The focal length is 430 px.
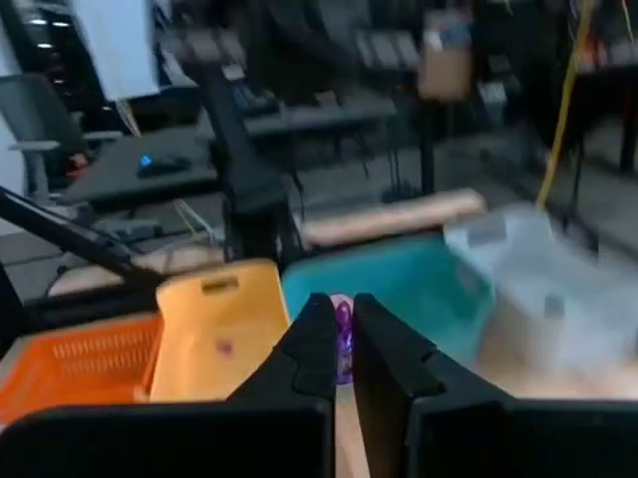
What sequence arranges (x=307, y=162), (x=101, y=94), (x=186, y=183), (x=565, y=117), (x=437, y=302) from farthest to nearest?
1. (x=307, y=162)
2. (x=101, y=94)
3. (x=565, y=117)
4. (x=186, y=183)
5. (x=437, y=302)

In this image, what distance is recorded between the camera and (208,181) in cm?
96.1

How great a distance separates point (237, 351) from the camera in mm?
500

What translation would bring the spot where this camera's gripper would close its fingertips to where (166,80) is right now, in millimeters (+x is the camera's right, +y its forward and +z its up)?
(-105, 163, 120)

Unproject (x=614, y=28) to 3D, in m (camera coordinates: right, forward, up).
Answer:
(1.609, 2.366, 1.148)

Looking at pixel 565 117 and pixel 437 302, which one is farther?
pixel 565 117

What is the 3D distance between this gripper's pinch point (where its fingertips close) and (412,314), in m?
0.43

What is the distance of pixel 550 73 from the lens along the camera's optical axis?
211.6cm

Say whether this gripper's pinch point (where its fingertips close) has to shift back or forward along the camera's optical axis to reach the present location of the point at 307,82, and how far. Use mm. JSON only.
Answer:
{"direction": "forward", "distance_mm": 132}

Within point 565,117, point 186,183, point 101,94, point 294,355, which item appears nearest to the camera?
point 294,355

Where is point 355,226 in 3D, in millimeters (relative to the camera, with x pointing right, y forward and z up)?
(64, 764, 22)

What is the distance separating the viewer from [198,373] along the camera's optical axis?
1.559ft

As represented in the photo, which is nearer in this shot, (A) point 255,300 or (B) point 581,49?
(A) point 255,300

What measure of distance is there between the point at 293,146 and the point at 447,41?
1.48m

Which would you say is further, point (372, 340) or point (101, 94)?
point (101, 94)

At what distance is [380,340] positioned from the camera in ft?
0.26

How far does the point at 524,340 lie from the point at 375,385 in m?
0.39

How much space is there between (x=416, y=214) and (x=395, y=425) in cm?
72.2

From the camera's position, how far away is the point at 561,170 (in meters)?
2.85

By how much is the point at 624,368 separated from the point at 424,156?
90.73 inches

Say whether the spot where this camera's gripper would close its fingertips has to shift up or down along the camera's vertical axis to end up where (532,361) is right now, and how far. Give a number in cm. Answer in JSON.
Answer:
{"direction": "down", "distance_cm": 10.1}

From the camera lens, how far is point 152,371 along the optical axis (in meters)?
0.41

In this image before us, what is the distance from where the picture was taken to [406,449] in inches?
2.44

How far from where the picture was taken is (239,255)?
604 mm

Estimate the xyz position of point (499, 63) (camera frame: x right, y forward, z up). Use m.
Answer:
(0.852, 2.053, 0.835)

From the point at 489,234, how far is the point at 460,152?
3288 mm

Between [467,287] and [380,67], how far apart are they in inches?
10.90
